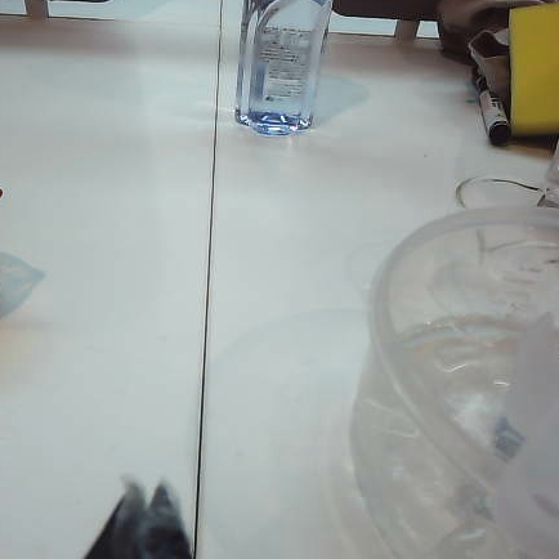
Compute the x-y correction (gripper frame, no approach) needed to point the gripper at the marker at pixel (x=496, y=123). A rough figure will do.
22 cm to the right, 5 cm down
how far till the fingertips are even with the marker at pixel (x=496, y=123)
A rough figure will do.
37 cm
